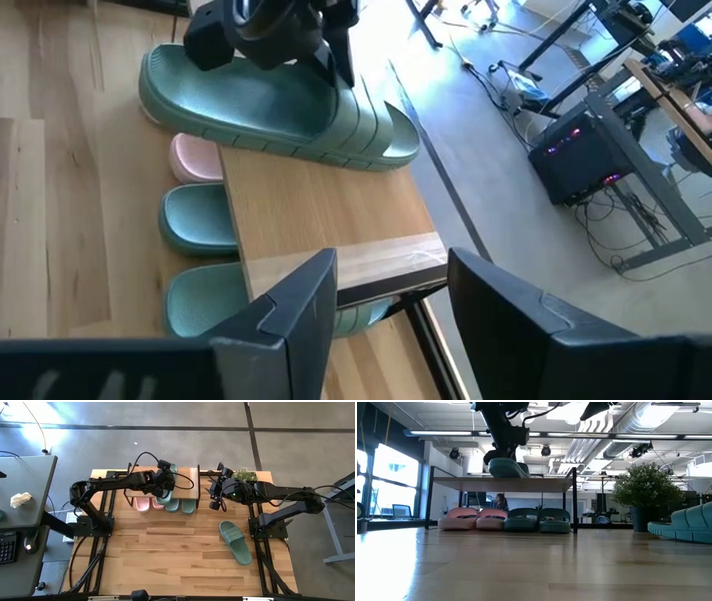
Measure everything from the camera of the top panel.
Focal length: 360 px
Which way should I jog the tool to line it up with the green slide at (278, 108), left or right? Answer in JSON. -> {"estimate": "left"}
How much more forward travel do the fingers need to be level with the green slide at (278, 108), in inches? Answer in JSON. -> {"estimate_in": 9.0}
Along the hand's up/down axis, how far is the green slide at (278, 108) from the gripper's pointing line, in inches? Answer in JSON. Use signs: + is down. -> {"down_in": -0.8}
